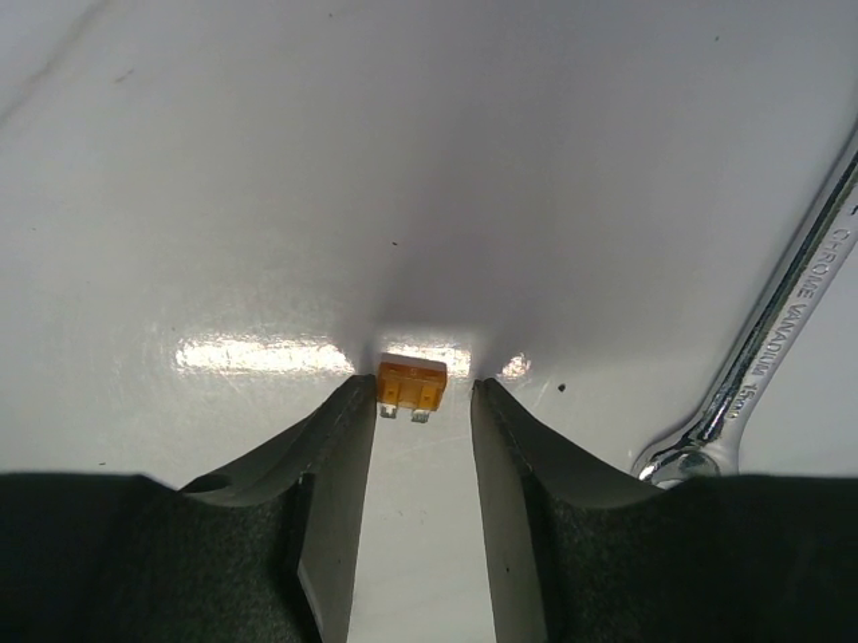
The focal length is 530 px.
the silver wrench sideways correction = right: 0.088 m
tool tip to the small orange fuse = 0.002 m
